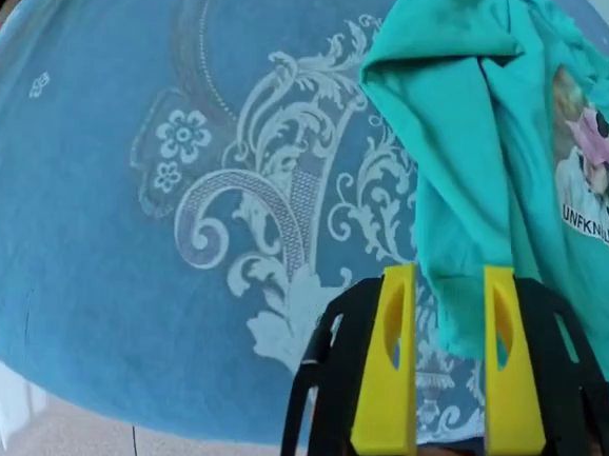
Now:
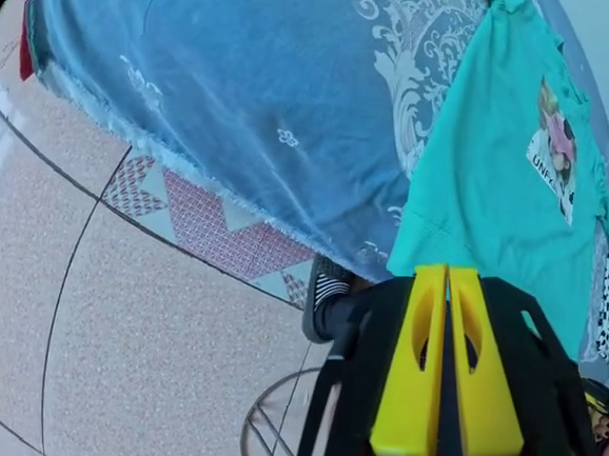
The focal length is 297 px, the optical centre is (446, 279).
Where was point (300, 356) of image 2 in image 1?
hidden
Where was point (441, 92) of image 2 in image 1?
hidden
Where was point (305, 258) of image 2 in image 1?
hidden
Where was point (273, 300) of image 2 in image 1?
hidden
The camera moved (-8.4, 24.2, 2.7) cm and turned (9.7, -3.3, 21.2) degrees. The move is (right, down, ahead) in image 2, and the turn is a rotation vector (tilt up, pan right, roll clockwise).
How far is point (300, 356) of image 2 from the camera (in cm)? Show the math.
Same point in image 1: hidden, so can't triangulate
Depth ≈ 118.9 cm
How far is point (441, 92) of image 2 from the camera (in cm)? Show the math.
Same point in image 1: hidden, so can't triangulate
Depth ≈ 52.9 cm
